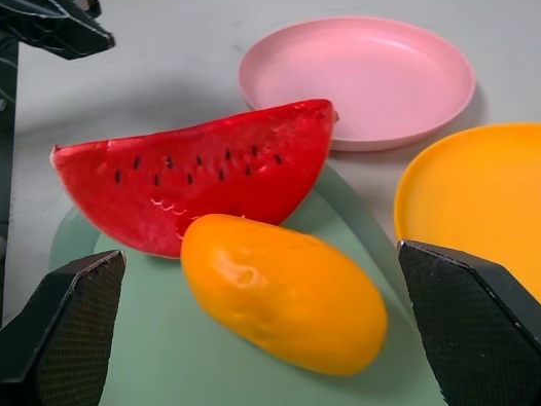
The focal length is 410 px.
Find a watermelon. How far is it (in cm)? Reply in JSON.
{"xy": [248, 164], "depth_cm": 23.3}
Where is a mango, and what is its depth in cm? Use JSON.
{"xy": [276, 285], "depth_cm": 17.5}
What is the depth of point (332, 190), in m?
0.277
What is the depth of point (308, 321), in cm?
17.0
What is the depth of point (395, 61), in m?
0.378
